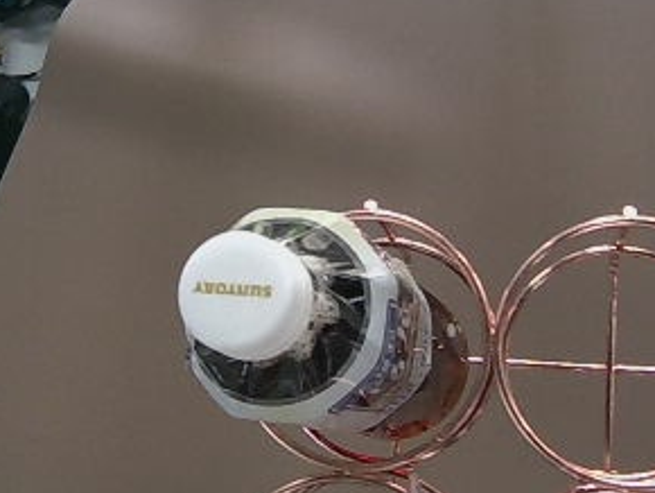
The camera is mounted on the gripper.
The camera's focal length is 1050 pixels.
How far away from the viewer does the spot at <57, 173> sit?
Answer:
I'd say 72.2 centimeters.
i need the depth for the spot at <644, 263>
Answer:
I'd say 61.8 centimeters.
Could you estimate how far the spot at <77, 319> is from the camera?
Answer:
It's about 69.8 centimeters away.
